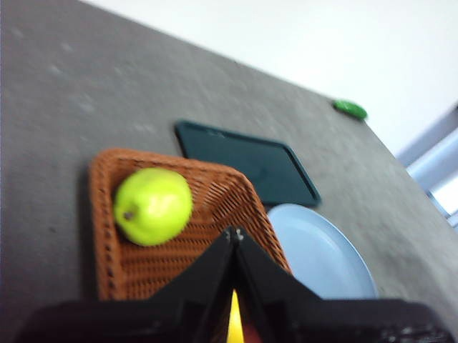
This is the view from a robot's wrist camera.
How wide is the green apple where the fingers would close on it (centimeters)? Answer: About 7.2 cm.
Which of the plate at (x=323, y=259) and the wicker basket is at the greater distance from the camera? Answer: The farther one is the plate.
